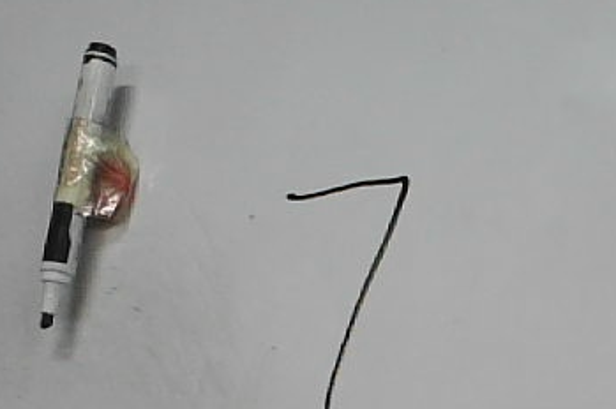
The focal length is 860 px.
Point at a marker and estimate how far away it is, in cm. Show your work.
Position in the image: (99, 62)
Endpoints: (45, 328), (103, 43)
Size in pixels = √((103 - 45)² + (328 - 43)²) = 291 px
Physical size ≈ 13.9 cm
Depth = focal length · physical size / size in pixels = 860 · 13.9 / 291 = 41.1 cm
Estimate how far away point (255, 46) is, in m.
0.422
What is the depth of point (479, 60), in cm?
37.0
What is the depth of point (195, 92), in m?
0.430
